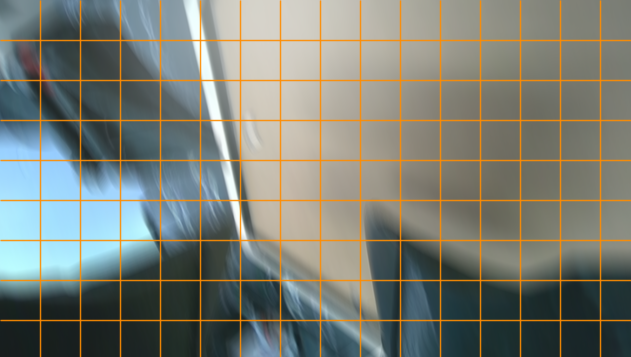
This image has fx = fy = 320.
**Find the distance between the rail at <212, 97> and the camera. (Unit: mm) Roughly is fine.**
225 mm

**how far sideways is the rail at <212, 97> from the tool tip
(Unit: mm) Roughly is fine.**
left by 63 mm

